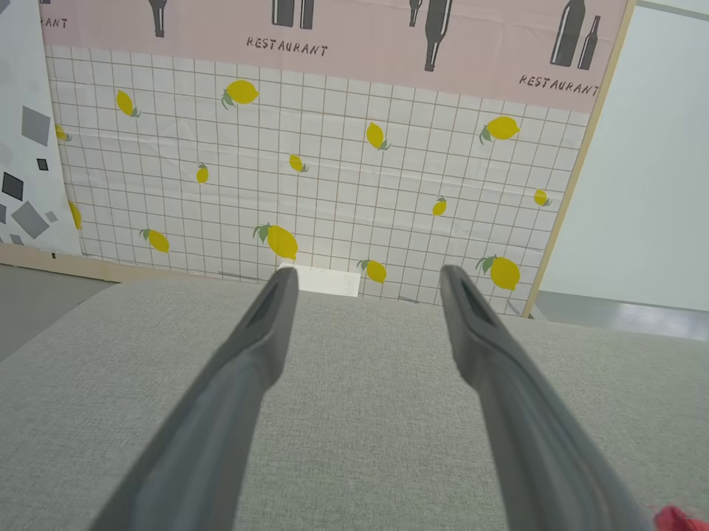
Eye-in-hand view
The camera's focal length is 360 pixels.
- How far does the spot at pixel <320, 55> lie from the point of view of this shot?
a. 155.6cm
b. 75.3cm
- b. 75.3cm
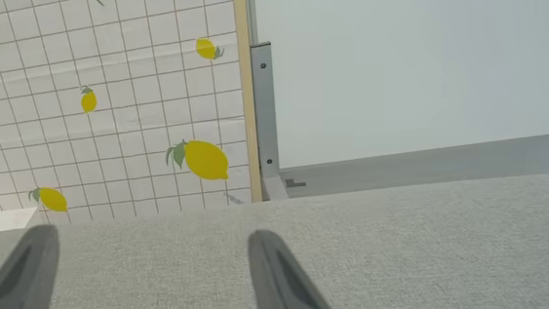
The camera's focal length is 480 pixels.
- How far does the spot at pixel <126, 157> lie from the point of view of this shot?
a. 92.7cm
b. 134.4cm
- a. 92.7cm
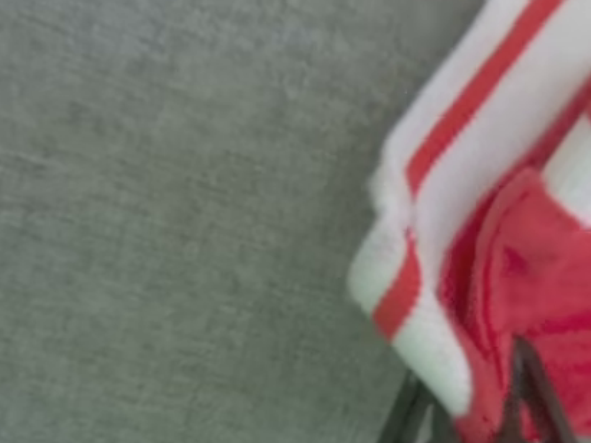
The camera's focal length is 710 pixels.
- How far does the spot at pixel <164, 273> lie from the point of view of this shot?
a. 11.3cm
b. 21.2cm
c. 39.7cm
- a. 11.3cm
